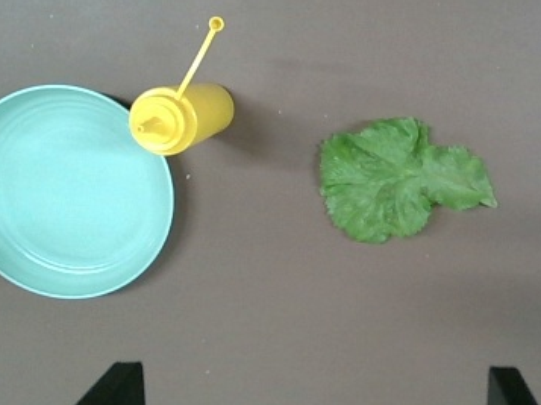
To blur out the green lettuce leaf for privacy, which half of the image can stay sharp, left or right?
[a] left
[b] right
a
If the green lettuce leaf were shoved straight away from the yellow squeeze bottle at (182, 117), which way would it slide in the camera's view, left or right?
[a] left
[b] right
b
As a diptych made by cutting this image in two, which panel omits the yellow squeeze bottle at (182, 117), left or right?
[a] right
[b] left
a
